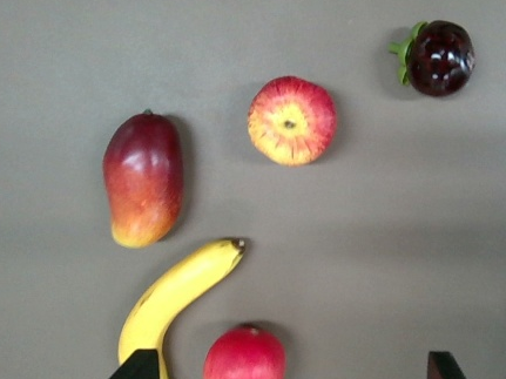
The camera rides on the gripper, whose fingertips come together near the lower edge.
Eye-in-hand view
[request] In the gripper's own coordinates, how far up or down is the apple at column 292, row 113 from its approach axis?
[reply] It's 116 millimeters up.
[request] vertical distance from gripper axis to the dark maroon fruit at column 437, row 56 (tool frame)?
[reply] I'd say 162 millimeters up.
[request] Which side of the fingers is the apple at column 292, row 113 on, and how far over?
[reply] Approximately 13 millimeters left.
[request] In the direction the gripper is pointing, how far off is the pinkish-red round fruit at column 245, row 361?
[reply] 229 millimeters or so.
[request] In this picture, how far from the camera is the dark maroon fruit at column 437, row 56?
[reply] Close to 365 millimeters.
[request] Is the banana at column 209, row 263 inside 100 millimeters of the manipulator's finger tips?
[reply] No.
[request] Is the target, the pinkish-red round fruit at column 245, row 361, left or right of where the fingers are?
[reply] Left, no doubt.
[request] please estimate depth for the apple at column 292, row 113
[reply] Around 363 millimeters.
